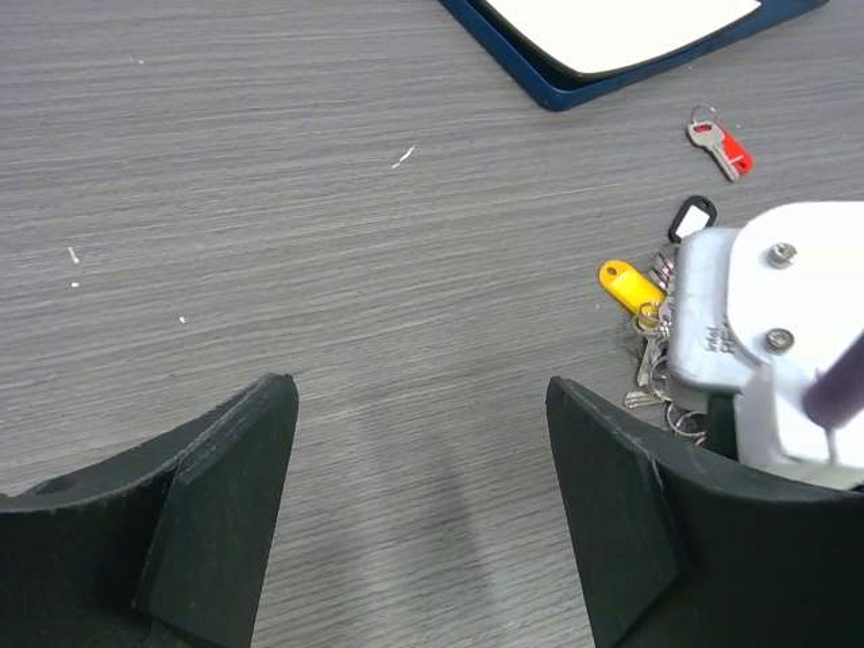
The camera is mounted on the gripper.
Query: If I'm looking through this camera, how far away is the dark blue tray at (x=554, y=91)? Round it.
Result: 35 cm
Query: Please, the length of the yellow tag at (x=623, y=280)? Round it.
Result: 4 cm
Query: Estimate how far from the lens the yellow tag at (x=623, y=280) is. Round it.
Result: 30 cm
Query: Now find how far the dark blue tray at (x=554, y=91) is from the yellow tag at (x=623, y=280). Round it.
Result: 14 cm
